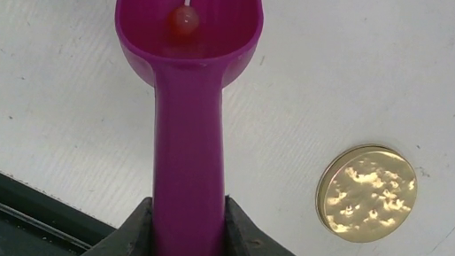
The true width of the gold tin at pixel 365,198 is 8.4cm.
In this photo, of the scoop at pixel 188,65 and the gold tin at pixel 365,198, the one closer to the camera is the scoop.
